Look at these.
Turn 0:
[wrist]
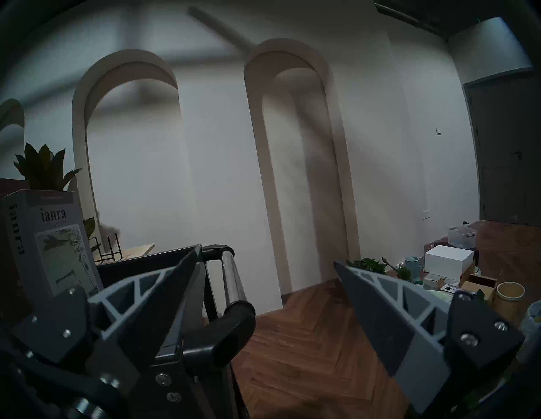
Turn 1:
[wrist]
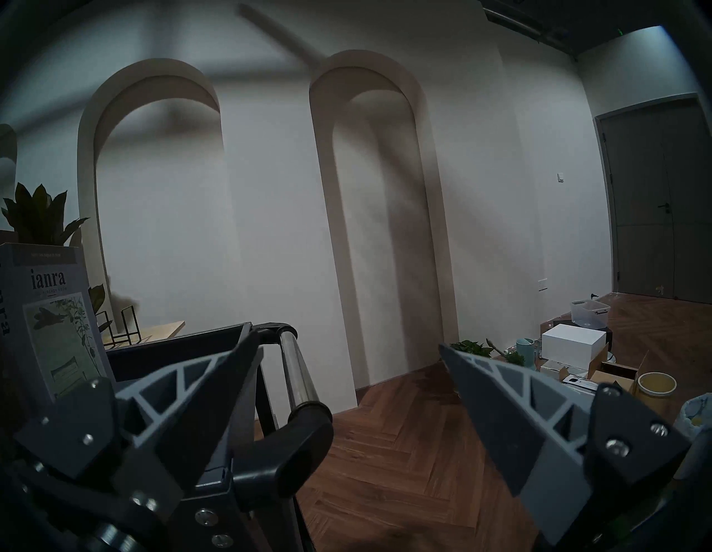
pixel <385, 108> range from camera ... 5.9 feet
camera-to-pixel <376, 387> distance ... 6.0 feet
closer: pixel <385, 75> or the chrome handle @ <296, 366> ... The chrome handle @ <296, 366>
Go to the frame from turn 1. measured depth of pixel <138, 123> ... 4.4 feet
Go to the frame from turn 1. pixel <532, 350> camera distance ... 5.2 feet
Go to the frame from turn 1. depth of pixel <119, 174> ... 4.3 feet
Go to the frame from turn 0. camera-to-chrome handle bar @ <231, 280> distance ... 0.9 feet
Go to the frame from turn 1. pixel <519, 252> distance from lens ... 6.5 feet
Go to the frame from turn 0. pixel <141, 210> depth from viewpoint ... 5.0 feet
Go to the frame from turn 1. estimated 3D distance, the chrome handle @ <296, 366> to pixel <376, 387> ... 5.6 feet
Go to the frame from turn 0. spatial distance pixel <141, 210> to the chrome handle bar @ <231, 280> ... 5.0 feet
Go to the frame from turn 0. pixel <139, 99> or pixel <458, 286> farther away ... Pixel <139, 99>
